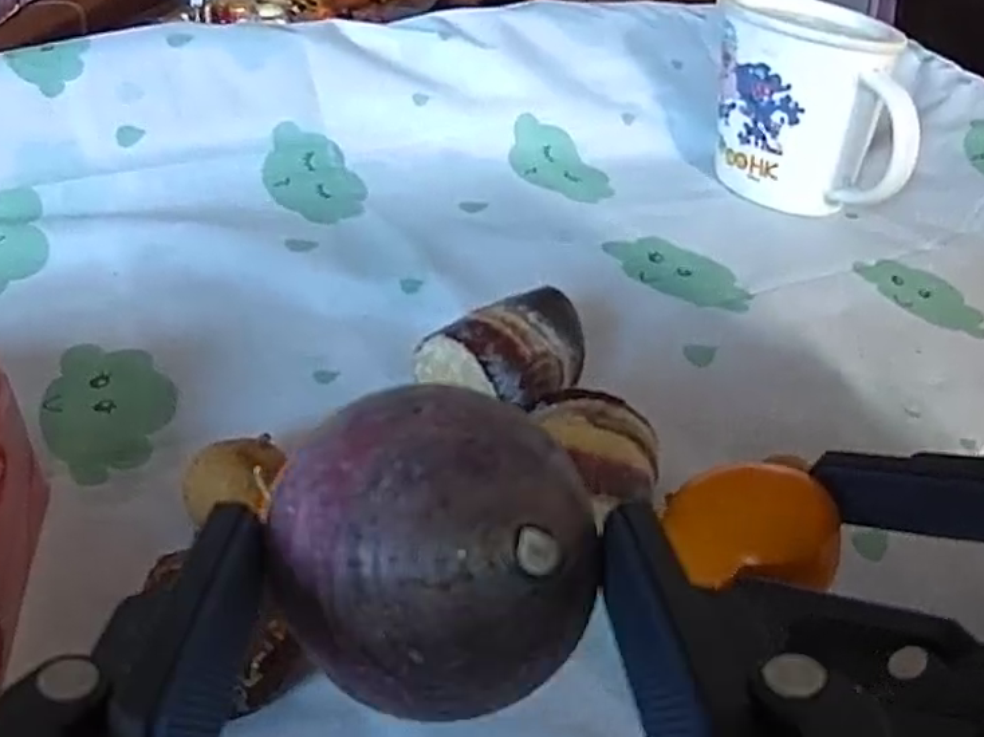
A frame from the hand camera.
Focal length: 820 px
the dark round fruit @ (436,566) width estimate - 4.6 cm.
